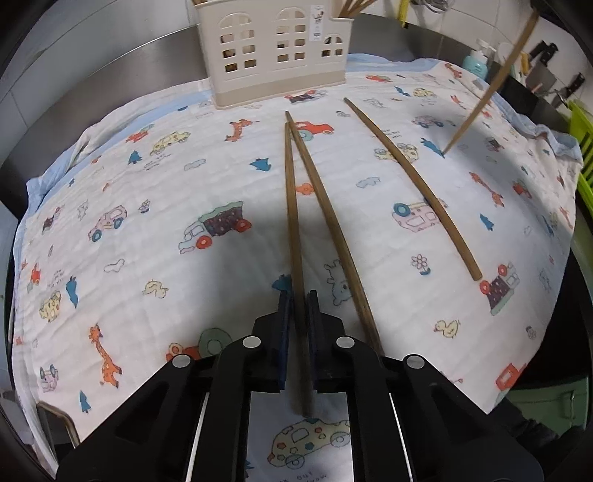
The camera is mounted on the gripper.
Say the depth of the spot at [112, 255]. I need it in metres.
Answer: 0.139
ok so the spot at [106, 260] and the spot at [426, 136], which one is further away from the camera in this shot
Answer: spot at [426, 136]
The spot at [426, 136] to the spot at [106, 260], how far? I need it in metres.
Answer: 0.337
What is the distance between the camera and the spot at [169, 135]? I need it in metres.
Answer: 0.213
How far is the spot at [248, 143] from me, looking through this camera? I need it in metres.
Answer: 0.196
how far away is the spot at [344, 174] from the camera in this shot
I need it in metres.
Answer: 0.177
